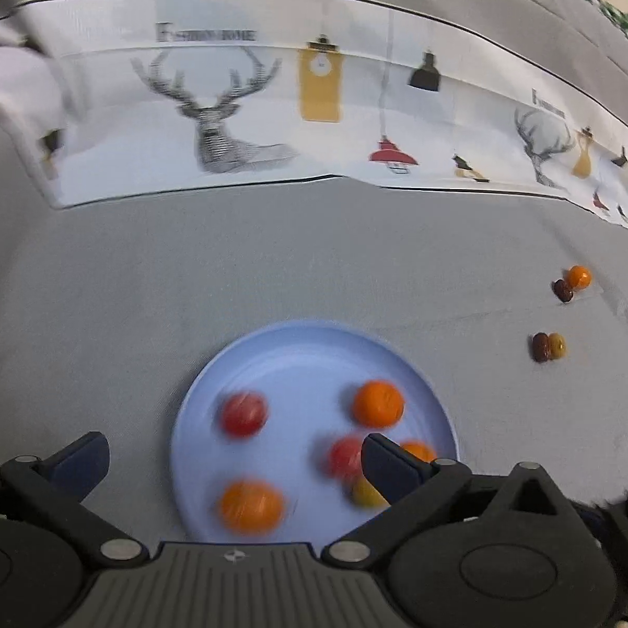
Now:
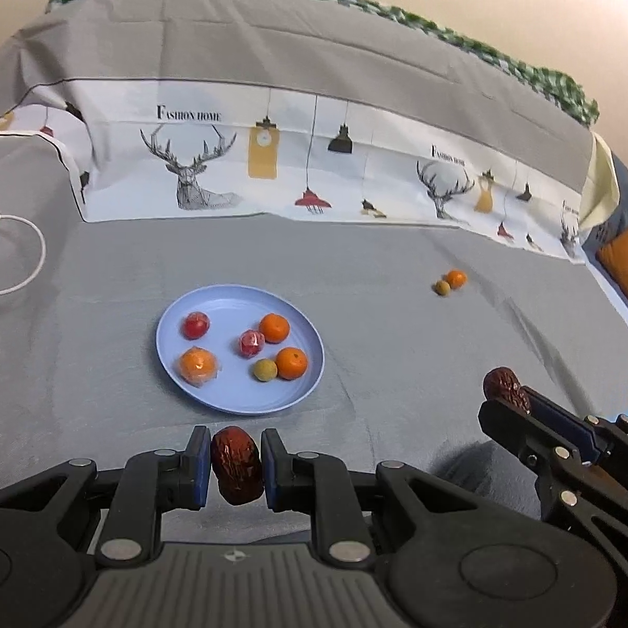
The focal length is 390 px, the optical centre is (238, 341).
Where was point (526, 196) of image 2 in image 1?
[622, 161]
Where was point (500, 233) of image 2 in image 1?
[596, 204]
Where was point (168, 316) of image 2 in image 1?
[195, 396]
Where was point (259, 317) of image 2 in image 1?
[352, 385]
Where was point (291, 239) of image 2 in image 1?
[376, 218]
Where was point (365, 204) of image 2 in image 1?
[458, 161]
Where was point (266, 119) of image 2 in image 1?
[323, 39]
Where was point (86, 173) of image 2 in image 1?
[55, 131]
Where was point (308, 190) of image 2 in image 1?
[385, 139]
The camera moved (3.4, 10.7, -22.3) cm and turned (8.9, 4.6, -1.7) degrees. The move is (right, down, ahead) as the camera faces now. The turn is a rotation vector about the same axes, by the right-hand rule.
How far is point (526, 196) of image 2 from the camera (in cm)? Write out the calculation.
In image 1: (622, 161)
Lens distortion: too large to triangulate
Depth by eye ≈ 83.3 cm
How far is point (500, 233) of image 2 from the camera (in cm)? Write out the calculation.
In image 1: (596, 204)
Lens distortion: too large to triangulate
Depth by eye ≈ 87.6 cm
